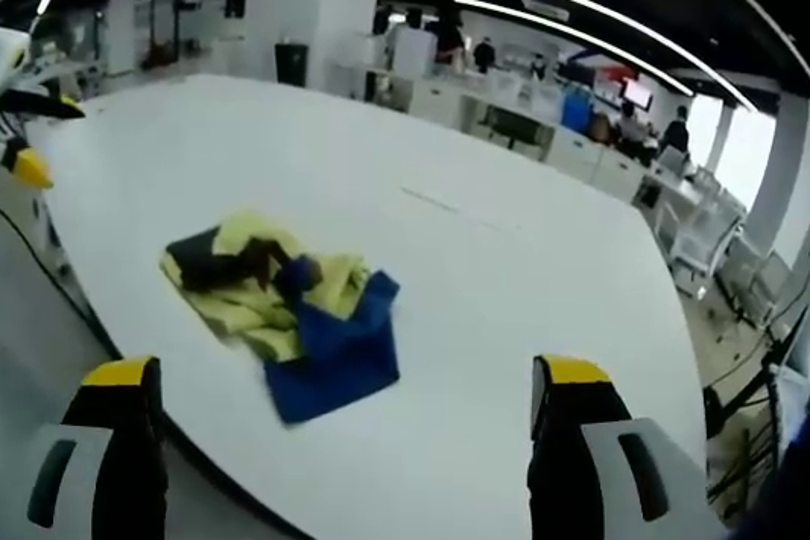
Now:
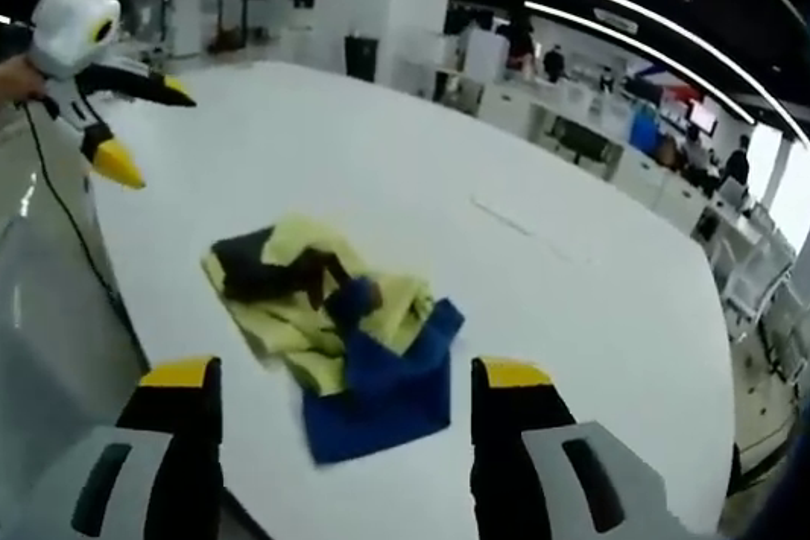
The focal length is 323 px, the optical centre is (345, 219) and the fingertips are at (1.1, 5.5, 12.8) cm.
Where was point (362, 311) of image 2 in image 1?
[304, 286]
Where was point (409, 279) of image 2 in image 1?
[345, 256]
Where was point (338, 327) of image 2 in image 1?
[286, 302]
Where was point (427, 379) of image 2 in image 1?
[371, 339]
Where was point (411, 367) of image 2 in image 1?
[354, 330]
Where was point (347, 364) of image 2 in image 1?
[299, 334]
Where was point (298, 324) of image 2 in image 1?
[251, 305]
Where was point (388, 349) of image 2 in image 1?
[332, 316]
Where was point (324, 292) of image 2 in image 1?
[270, 274]
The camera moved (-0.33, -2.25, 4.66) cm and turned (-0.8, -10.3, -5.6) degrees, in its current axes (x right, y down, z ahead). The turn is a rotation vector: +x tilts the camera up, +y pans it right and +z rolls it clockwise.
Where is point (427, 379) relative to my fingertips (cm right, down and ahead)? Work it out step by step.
Same point in image 1: (371, 339)
Lens distortion: too large to triangulate
Depth by eye ≈ 26.3 cm
Right of the camera ≈ 7.6 cm
Down from the camera ≈ 14.7 cm
Offset = (right, down, depth) - fingertips = (7.6, 14.7, 26.3) - (1.1, 5.5, 12.8) = (6.5, 9.2, 13.5) cm
If I closed now, would that point be between the fingertips? no
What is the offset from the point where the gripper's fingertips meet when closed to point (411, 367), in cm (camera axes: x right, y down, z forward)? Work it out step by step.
Same point in image 1: (354, 330)
Lens distortion: too large to triangulate
Depth by eye ≈ 26.2 cm
Right of the camera ≈ 5.9 cm
Down from the camera ≈ 13.2 cm
Offset = (right, down, depth) - fingertips = (5.9, 13.2, 26.2) - (1.1, 5.5, 12.8) = (4.8, 7.7, 13.4) cm
If I closed now, would that point be between the fingertips? no
